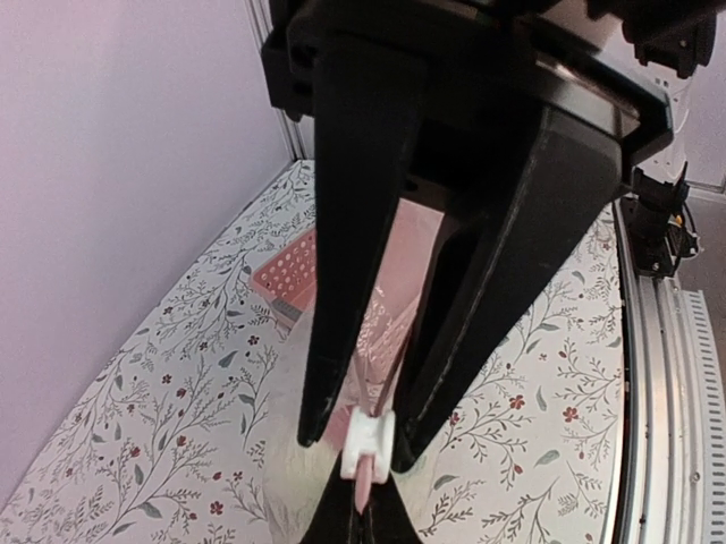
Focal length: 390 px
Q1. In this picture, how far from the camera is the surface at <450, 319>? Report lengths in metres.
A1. ~0.067 metres

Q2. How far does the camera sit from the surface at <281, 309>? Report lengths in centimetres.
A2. ~44.0 centimetres

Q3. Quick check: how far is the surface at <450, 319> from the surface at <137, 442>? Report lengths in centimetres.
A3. ~51.6 centimetres

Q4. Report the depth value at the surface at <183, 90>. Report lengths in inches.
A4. ~23.8 inches

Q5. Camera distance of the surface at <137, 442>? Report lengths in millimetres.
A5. ~416 millimetres

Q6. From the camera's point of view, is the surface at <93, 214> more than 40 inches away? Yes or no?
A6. no

